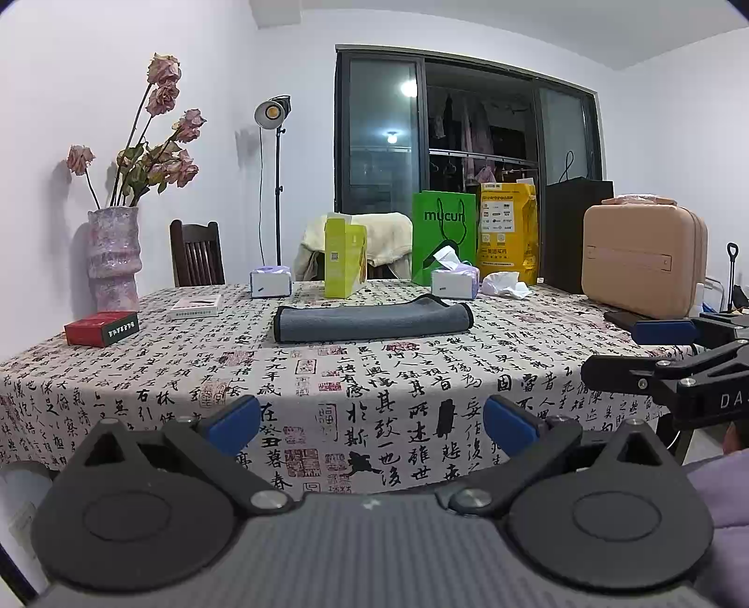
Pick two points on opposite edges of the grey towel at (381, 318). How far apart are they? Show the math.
Actual span ~ 28.8 cm
Edge pixels: (273, 328), (471, 311)
Apparent span = sqrt((471 - 273)**2 + (328 - 311)**2) = 199 px
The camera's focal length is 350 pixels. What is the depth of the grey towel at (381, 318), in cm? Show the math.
Depth = focal length * actual span / apparent span = 350 * 28.8 / 199 = 50.7 cm
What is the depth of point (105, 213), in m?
0.545
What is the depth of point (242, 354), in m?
0.420
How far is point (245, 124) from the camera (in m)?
1.873
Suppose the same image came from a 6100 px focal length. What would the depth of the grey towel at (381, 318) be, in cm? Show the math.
Depth = focal length * actual span / apparent span = 6100 * 28.8 / 199 = 882.8 cm
